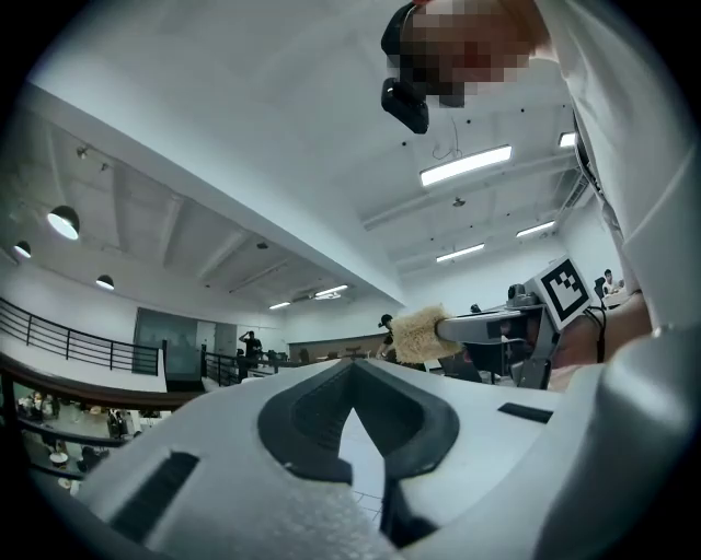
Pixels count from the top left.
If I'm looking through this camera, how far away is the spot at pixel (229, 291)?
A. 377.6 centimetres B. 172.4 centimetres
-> A.
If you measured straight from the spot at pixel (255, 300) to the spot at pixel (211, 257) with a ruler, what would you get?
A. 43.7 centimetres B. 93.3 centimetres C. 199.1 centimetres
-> C.
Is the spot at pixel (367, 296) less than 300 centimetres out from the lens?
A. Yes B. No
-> B.
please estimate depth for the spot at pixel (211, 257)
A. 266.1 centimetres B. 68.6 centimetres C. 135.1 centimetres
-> A.
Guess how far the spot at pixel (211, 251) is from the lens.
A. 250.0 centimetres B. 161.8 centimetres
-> A.
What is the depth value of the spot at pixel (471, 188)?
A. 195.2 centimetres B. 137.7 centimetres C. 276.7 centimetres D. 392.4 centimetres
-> A.
